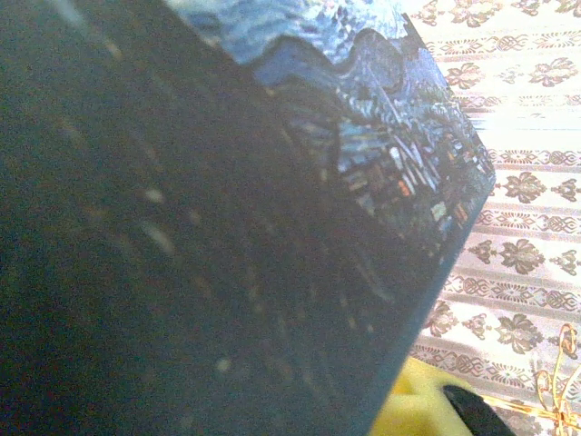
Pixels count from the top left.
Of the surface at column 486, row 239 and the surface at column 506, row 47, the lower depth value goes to the surface at column 506, row 47.
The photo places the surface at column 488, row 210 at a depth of 698 millimeters.
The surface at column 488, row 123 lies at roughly 746 millimeters from the camera.
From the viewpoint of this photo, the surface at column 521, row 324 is 608 millimeters away.
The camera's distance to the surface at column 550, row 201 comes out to 665 millimeters.
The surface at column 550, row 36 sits 532 millimeters from the camera.
